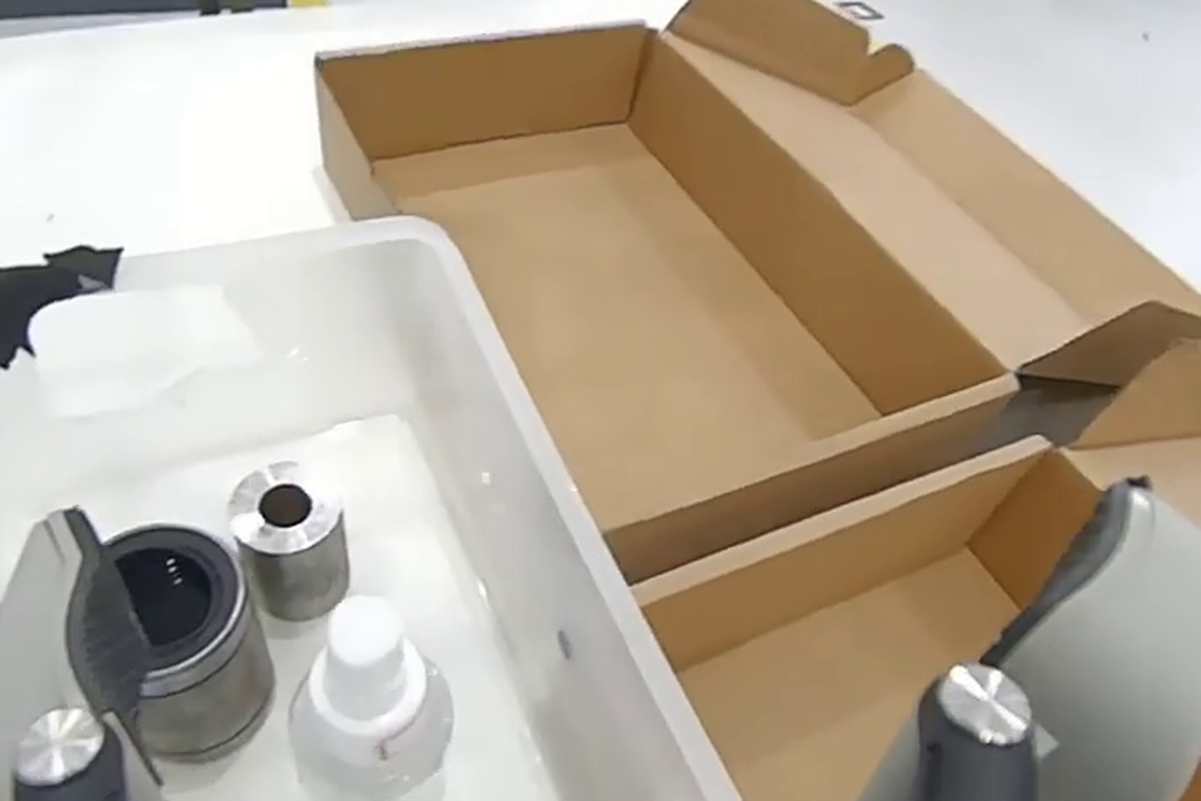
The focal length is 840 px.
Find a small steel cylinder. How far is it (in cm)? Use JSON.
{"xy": [286, 542], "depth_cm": 28.1}
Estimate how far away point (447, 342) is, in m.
0.32
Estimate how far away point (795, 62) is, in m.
0.57
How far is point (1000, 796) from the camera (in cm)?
7.7
